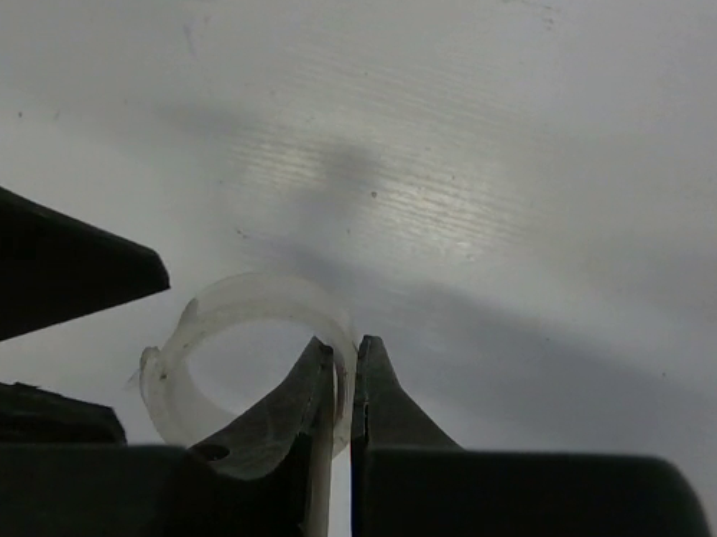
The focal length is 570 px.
distance camera pixel [285, 168]
Answer:
Pixel [285, 168] appears at a camera distance of 297 mm.
Which has more distance from the camera: pixel [499, 174] or pixel [361, 382]?
Answer:
Between pixel [361, 382] and pixel [499, 174], the object deeper in the scene is pixel [499, 174].
Calculate the distance from pixel [81, 385] to pixel [483, 335].
Answer:
The estimated distance from pixel [483, 335] to pixel [81, 385] is 242 mm.
